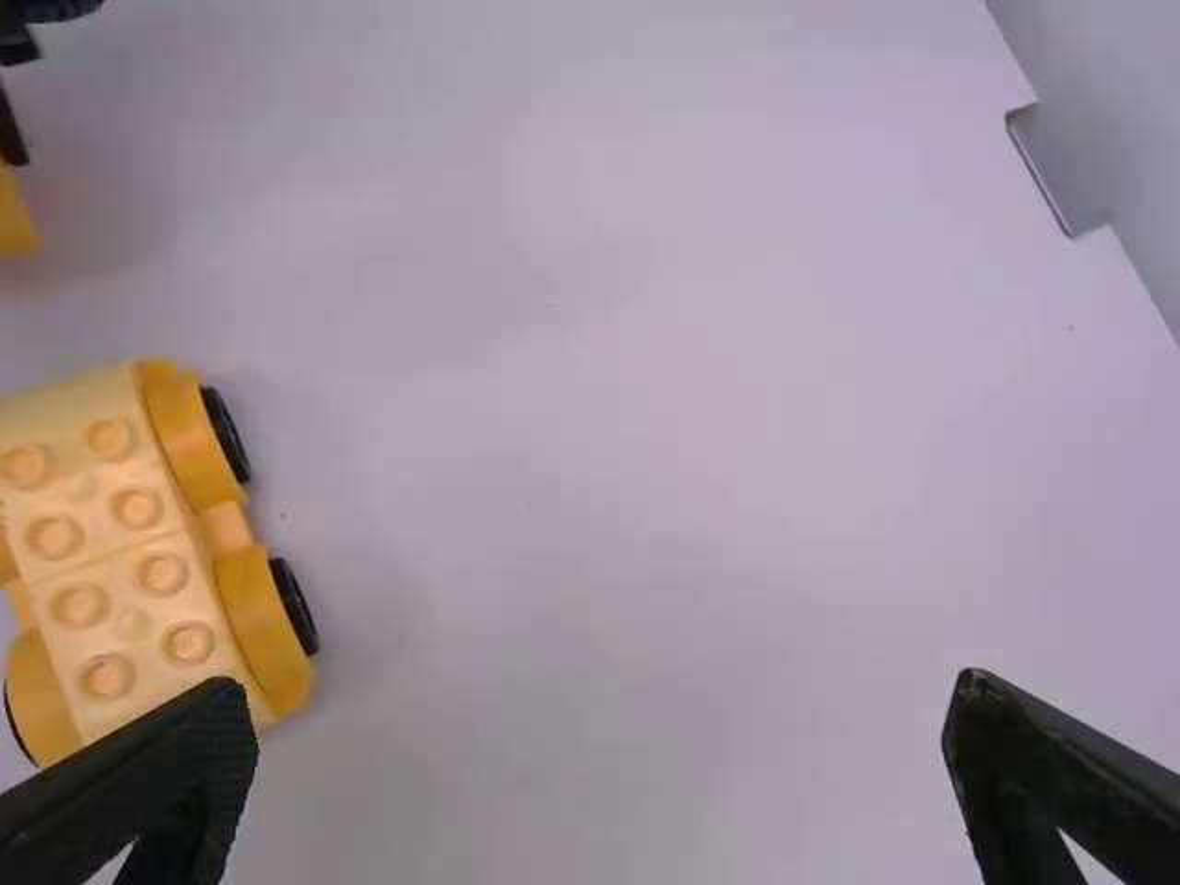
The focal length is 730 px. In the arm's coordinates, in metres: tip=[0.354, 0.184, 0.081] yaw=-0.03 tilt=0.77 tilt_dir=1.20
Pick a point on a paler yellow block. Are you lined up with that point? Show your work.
Paler yellow block: at (144, 590)
Where the gripper would land, going straight down: (471, 678)
Error right in the picture ~ -0.076 m
Error up in the picture ~ 0.021 m
Picture right, in the arm's axes = (cos(yaw), sin(yaw)) = (cos(-0.03), sin(-0.03)) = (1.000, -0.030)
Picture up, in the arm's axes = (-sin(yaw), cos(yaw)) = (0.030, 1.000)
Move = error right * picture right + error up * picture up = -0.076 * (1.000, -0.030) + 0.021 * (0.030, 1.000) = (-0.075, 0.023) m
Target = tip + move = (0.354, 0.184) + (-0.075, 0.023) = (0.279, 0.207) m
Distance to move = sqrt((-0.075)**2 + 0.023**2) = 0.078 m
Lined up (within 0.02 m)? 0.078 >= 0.02, so no
